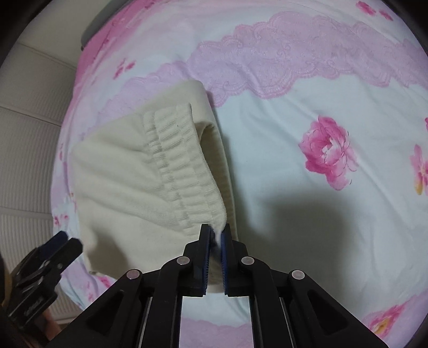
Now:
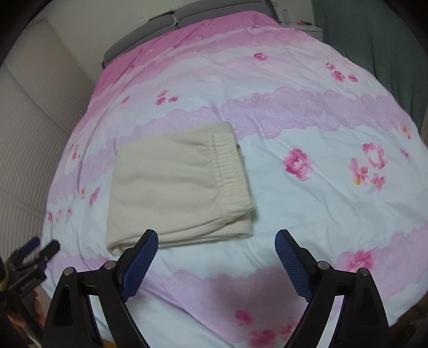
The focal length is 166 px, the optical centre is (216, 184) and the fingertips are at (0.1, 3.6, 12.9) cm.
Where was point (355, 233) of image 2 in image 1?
[395, 286]
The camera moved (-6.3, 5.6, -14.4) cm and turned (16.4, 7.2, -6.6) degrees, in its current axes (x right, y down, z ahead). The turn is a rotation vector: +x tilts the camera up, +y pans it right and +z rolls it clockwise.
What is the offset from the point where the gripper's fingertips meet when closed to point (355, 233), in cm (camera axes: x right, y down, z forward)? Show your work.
In image 1: (395, 286)
Lens distortion: too large to triangulate
Depth by eye ≈ 19.4 cm
Right of the camera ≈ 23.0 cm
Down from the camera ≈ 8.2 cm
From the fingertips = (right, down, depth) - fingertips = (23.0, 8.2, 19.4) - (0.1, 3.6, 12.9) = (22.9, 4.6, 6.5) cm
If I closed now, would that point be between the fingertips? no
